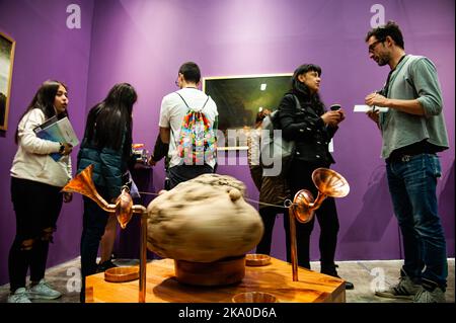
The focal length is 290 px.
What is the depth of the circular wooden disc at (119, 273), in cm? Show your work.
Edges: (104, 275), (139, 273)
Physical size ≈ 9.4 cm
Size in the image = √((139 - 104)² + (275 - 273)²) = 35 px
Distance from the camera = focal length · physical size / size in the image = 290 · 9.4 / 35 = 77.9 cm
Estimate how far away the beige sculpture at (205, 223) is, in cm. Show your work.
Edges: (146, 223), (263, 223)
Physical size ≈ 24.7 cm
Size in the image = 263 - 146 = 117 px
Distance from the camera = focal length · physical size / size in the image = 290 · 24.7 / 117 = 61.2 cm
